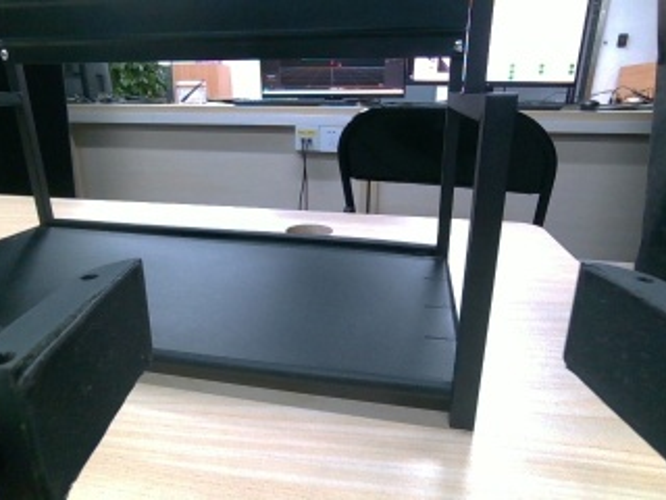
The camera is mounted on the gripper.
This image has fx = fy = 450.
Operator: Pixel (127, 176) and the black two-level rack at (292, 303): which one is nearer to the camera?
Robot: black two-level rack at (292, 303)
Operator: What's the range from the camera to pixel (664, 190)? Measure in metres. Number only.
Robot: 1.20
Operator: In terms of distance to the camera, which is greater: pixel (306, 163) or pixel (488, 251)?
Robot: pixel (306, 163)
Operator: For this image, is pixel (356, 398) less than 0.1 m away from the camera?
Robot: No.
